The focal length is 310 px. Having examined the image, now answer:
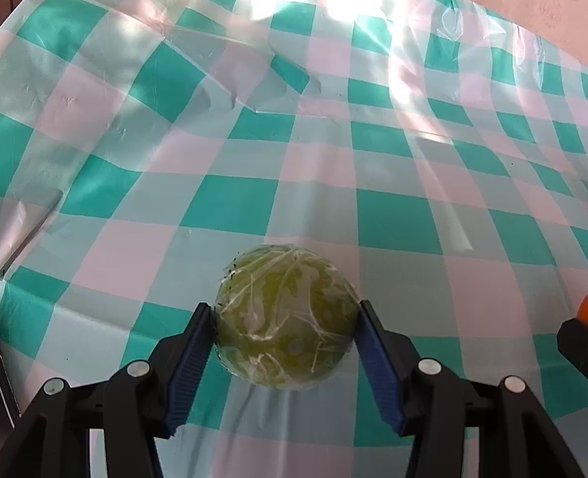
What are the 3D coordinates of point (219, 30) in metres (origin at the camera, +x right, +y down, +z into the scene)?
(-0.079, -0.227, 0.270)

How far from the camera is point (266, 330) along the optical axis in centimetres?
9.5

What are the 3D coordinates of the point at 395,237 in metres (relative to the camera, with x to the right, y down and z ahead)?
(0.065, -0.001, 0.187)

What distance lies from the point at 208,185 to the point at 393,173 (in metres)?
0.145

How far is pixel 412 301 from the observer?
0.511 feet

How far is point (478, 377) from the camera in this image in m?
0.124

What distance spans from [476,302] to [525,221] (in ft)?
0.384

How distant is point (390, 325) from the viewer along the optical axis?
0.146 m

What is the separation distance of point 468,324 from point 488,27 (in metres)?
0.452

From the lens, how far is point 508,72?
33.9cm

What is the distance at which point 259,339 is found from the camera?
0.095m

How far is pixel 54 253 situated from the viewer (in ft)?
0.534

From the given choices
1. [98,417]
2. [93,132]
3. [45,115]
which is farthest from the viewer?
[93,132]

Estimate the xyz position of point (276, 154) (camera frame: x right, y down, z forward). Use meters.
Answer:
(-0.014, -0.069, 0.244)

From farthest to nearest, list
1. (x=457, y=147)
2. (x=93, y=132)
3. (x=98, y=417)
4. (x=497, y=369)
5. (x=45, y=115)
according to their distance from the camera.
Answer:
(x=457, y=147) > (x=93, y=132) > (x=45, y=115) > (x=497, y=369) > (x=98, y=417)

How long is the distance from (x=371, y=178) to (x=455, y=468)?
209mm

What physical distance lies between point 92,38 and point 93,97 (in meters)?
0.050

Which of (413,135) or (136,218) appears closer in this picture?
(136,218)

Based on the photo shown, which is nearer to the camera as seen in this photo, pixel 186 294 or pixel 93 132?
pixel 186 294

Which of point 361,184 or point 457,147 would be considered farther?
point 457,147

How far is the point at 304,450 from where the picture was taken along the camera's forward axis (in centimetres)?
10.4

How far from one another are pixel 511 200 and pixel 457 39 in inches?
11.21

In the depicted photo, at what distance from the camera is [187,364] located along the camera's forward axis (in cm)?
8.1
